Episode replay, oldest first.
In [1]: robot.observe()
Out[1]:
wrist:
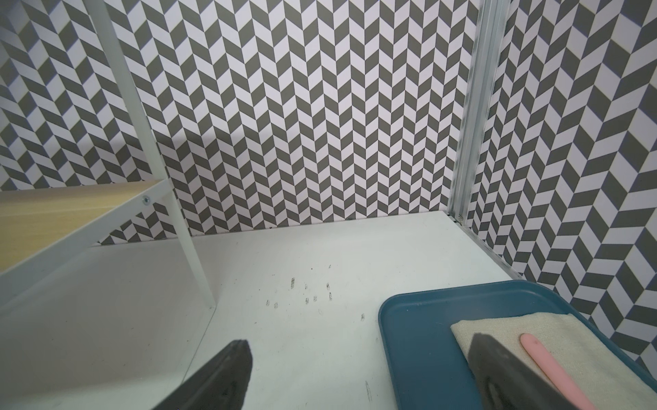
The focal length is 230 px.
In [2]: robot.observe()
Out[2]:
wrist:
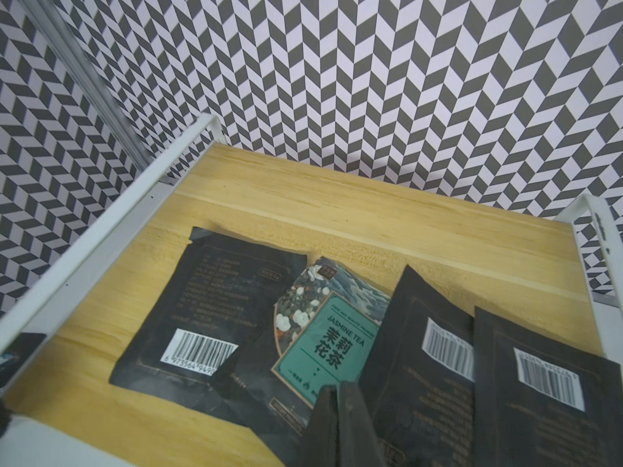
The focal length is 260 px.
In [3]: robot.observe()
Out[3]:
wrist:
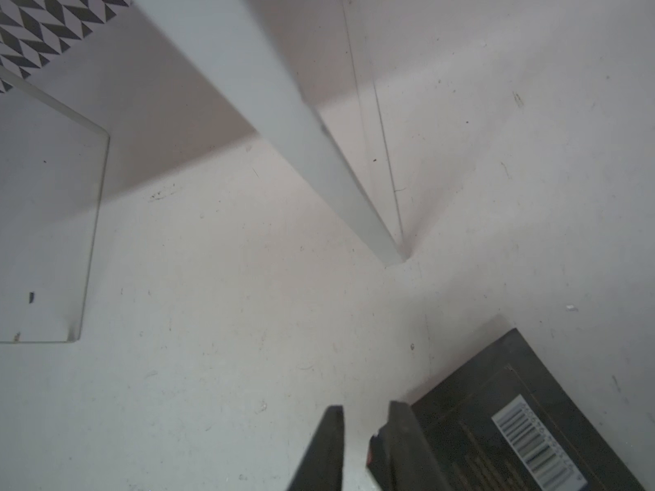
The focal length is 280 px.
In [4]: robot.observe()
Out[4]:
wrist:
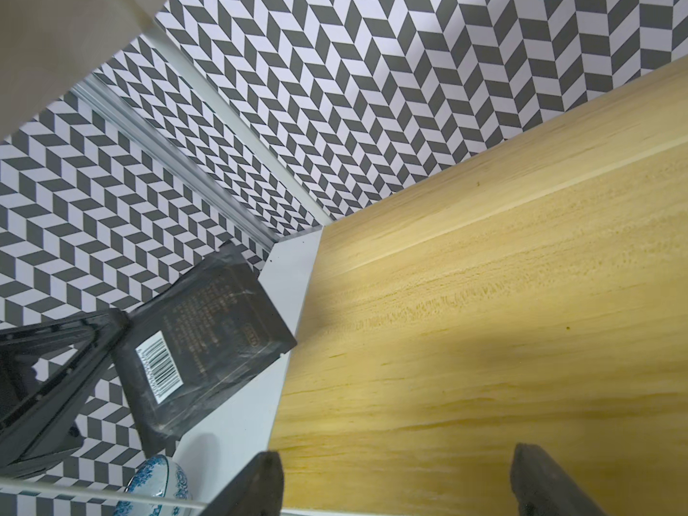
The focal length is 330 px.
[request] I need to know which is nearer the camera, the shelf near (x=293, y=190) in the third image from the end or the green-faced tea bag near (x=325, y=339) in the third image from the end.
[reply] green-faced tea bag
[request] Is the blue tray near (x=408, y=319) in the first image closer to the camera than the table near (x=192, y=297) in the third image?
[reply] No.
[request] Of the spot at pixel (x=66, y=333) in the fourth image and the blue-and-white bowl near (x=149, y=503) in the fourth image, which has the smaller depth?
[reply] blue-and-white bowl near (x=149, y=503) in the fourth image
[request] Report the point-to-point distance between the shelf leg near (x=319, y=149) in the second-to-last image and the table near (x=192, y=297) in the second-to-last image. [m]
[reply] 0.19
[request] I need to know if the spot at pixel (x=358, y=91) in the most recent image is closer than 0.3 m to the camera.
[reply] No.
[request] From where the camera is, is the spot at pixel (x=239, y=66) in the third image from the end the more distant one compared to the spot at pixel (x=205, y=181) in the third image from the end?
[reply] Yes.
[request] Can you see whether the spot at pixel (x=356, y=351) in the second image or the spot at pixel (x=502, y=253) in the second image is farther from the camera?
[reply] spot at pixel (x=502, y=253) in the second image
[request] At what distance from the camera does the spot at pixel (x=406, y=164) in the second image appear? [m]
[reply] 0.41
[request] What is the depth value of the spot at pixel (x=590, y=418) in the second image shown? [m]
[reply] 0.12
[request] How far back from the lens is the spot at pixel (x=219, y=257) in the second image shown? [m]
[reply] 0.16
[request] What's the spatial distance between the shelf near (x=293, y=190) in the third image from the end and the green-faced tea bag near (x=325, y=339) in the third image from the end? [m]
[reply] 0.11
